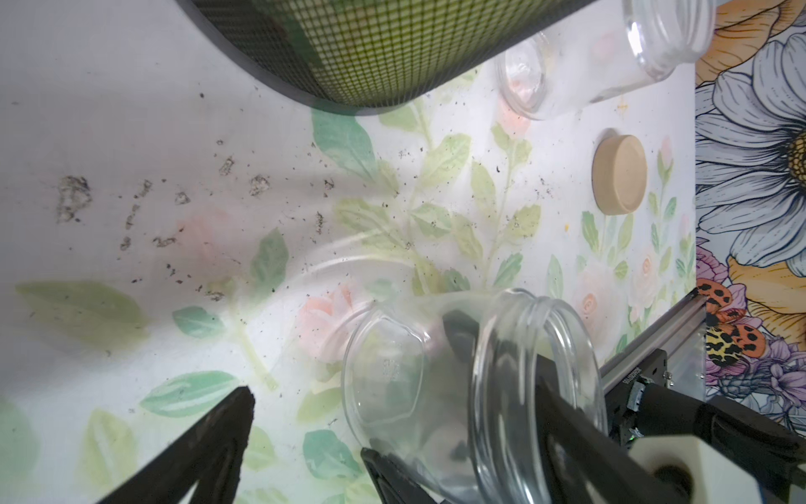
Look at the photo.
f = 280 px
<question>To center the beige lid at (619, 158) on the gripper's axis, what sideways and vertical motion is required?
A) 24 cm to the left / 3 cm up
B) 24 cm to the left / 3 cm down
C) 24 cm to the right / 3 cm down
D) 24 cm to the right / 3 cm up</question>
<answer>D</answer>
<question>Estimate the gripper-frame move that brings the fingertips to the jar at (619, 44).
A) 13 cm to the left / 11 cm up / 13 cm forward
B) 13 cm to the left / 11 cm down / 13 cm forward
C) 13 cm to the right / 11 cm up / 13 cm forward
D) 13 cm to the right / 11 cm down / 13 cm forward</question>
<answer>C</answer>
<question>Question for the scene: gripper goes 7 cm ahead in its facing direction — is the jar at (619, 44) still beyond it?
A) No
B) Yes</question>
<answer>B</answer>
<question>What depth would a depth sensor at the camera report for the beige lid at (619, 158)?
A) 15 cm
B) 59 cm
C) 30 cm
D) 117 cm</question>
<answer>C</answer>
